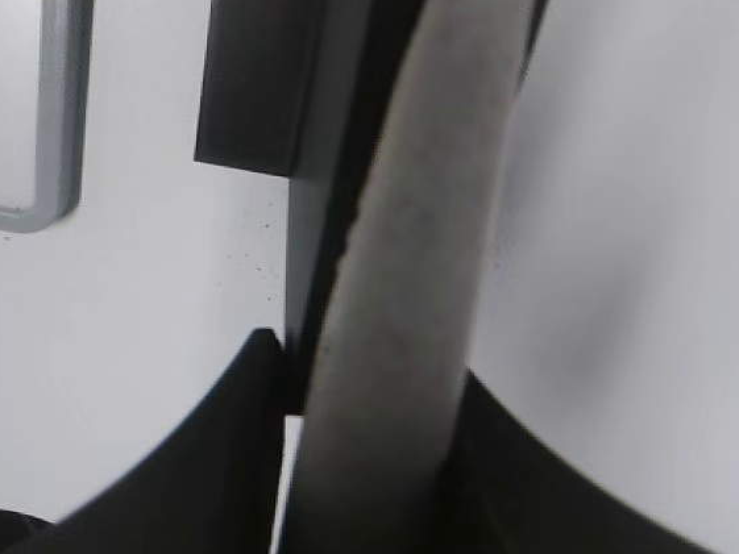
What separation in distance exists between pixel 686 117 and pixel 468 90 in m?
0.164

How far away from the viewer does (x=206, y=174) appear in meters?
0.198

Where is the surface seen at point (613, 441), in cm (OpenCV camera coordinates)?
(10.1, 6.8, 27.6)

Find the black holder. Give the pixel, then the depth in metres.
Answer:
(260, 75), 0.182 metres

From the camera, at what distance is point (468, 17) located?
0.232 ft

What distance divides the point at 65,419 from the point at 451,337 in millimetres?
206

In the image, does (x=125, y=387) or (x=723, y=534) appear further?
(x=723, y=534)

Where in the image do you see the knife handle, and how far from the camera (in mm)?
(430, 217), 74 mm

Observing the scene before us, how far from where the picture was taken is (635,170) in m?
0.214

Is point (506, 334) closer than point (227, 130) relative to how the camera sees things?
No

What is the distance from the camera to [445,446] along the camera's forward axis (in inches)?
3.22

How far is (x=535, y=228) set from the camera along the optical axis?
0.725 feet

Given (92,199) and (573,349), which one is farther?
(573,349)

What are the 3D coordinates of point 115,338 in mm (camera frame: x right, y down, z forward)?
(-88, 21, 224)

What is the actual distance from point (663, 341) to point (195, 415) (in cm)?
21.2

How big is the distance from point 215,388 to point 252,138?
0.369ft

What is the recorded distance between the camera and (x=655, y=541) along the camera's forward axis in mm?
63

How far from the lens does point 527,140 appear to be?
8.05 inches

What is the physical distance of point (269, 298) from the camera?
0.732ft
